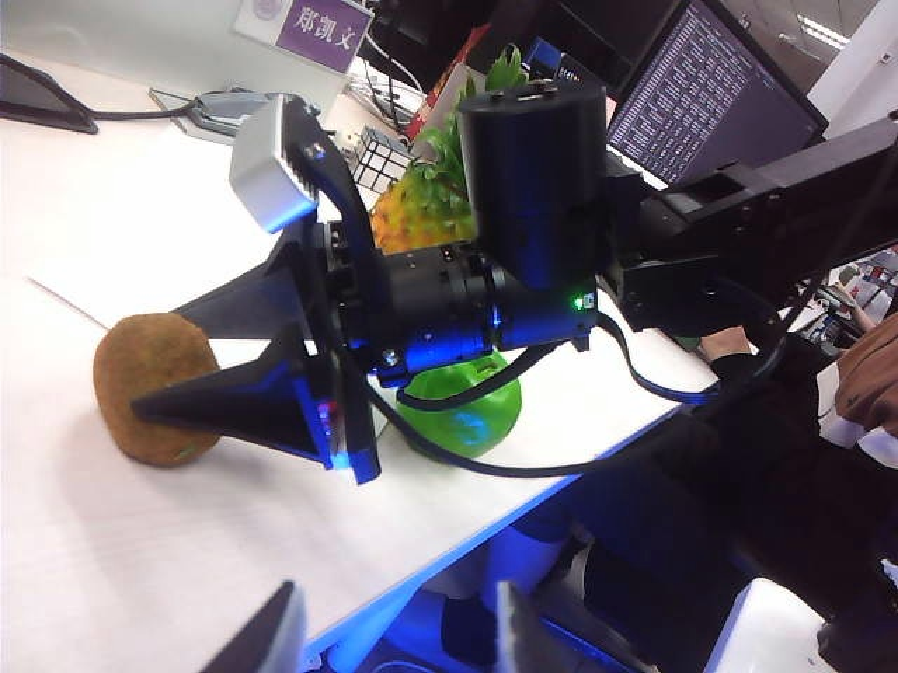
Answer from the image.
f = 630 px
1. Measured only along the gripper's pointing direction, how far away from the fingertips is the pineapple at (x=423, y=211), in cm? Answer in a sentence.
The pineapple at (x=423, y=211) lies ahead of the gripper tips, along the gripper axis, by 41.1 centimeters.
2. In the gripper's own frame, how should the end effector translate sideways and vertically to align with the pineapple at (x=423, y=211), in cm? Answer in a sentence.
To center the pineapple at (x=423, y=211) on the tool axis, the gripper moves 2.4 centimeters to the left and 7.2 centimeters down.
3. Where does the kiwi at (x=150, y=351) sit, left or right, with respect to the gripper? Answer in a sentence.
Relative to the gripper, the kiwi at (x=150, y=351) is on the left.
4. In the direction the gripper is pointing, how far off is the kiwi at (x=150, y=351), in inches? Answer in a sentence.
The approach-axis offset between the TCP and the kiwi at (x=150, y=351) is 7.1 inches.
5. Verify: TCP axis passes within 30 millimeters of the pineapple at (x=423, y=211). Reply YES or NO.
NO
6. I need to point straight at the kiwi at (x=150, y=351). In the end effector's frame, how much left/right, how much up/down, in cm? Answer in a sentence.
Aligning the claw with the kiwi at (x=150, y=351) in gripper coordinates takes 13.1 centimeters to the left and 6.4 centimeters down.
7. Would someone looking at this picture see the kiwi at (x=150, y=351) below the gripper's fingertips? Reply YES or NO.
NO.
